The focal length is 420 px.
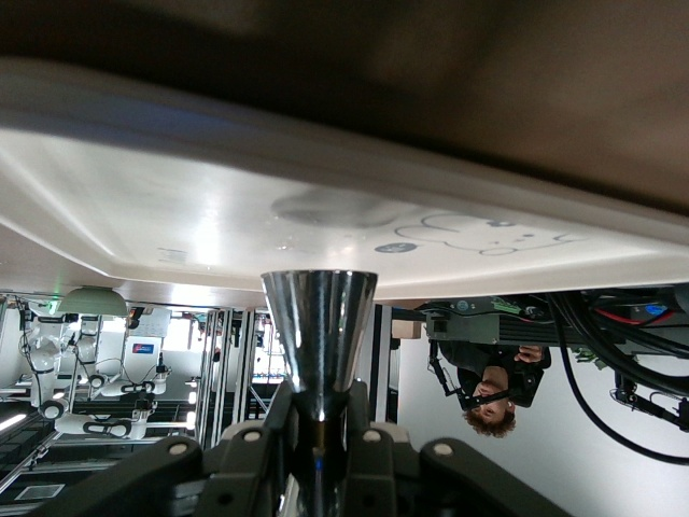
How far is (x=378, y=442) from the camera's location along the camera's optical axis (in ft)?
0.378

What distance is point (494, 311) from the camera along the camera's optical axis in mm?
425

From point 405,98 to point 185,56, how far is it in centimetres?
3.6

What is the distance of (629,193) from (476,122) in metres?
0.057

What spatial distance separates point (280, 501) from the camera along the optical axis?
129 mm

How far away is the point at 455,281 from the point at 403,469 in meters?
0.170

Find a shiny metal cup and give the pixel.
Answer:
(320, 322)

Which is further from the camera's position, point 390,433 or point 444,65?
point 390,433

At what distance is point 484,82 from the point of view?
67 mm

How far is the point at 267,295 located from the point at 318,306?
22mm

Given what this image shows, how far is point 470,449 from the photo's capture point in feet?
0.365

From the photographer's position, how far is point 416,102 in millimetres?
74

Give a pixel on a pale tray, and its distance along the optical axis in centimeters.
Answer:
(322, 205), 12.2 centimeters

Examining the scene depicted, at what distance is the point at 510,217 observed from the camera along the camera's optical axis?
9.4cm

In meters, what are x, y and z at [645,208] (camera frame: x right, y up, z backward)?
(0.078, 0.014, -0.108)

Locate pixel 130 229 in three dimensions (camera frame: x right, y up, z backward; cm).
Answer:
(-9.5, 1.5, -18.2)

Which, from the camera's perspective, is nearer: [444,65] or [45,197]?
[444,65]

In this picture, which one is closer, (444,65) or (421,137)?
(444,65)

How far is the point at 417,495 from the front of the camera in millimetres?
108
